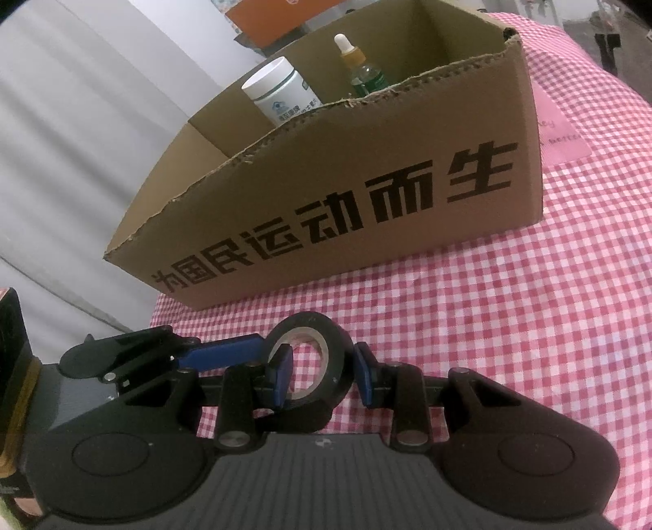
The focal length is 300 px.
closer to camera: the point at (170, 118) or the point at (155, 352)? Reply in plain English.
Measured from the camera, the closer of the point at (170, 118) and the point at (155, 352) is the point at (155, 352).
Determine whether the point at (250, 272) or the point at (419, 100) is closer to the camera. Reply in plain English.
Out of the point at (250, 272) and the point at (419, 100), closest to the camera is the point at (419, 100).
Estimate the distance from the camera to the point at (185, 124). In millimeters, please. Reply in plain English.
In camera coordinates, the point at (185, 124) has a depth of 314 millimeters.
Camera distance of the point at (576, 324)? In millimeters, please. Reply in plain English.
From the lens, the point at (576, 324) is about 108 millimeters away.
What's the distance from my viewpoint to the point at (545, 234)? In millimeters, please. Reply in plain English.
From the lens, the point at (545, 234) is about 135 millimeters away.
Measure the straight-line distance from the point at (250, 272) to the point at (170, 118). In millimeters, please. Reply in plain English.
The 3D distance between the point at (250, 272) and the point at (170, 118) comes to 1383 millimeters.
